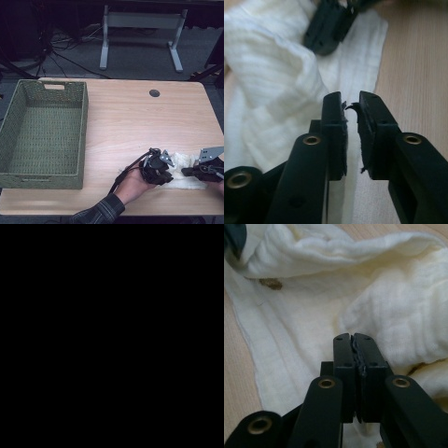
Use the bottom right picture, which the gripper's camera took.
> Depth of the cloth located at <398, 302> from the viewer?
about 0.083 m
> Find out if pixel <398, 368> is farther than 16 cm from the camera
no
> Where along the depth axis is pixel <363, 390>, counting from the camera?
about 0.070 m
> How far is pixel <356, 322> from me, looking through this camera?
about 0.099 m
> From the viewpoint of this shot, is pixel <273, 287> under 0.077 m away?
no
